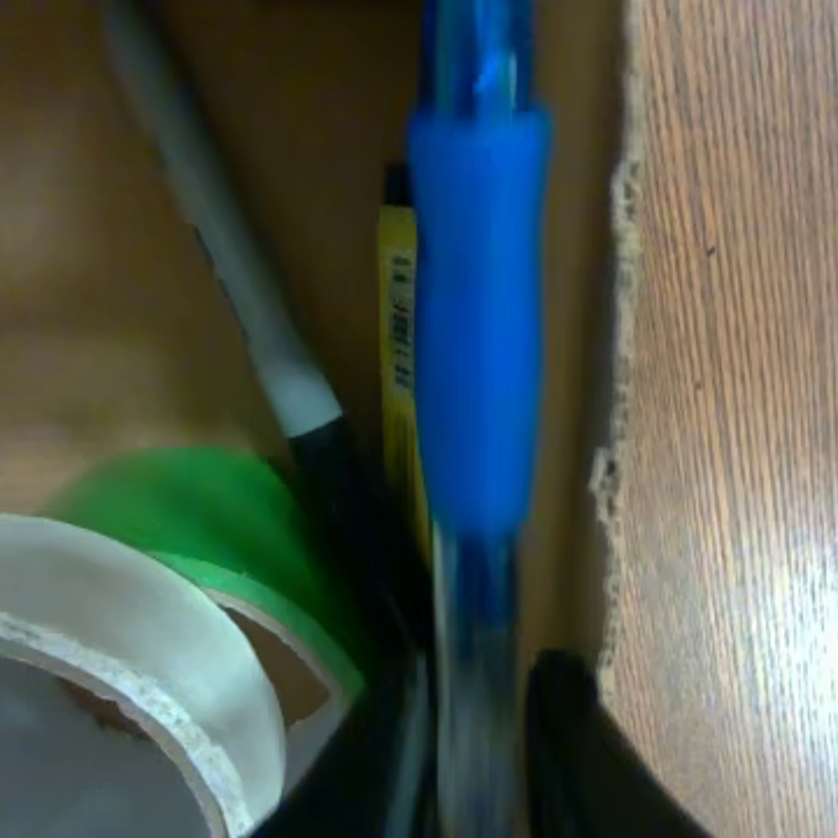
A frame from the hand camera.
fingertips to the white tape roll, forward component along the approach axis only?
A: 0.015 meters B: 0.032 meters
A
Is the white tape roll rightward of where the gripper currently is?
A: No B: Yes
A
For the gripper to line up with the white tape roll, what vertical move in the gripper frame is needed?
0.004 meters up
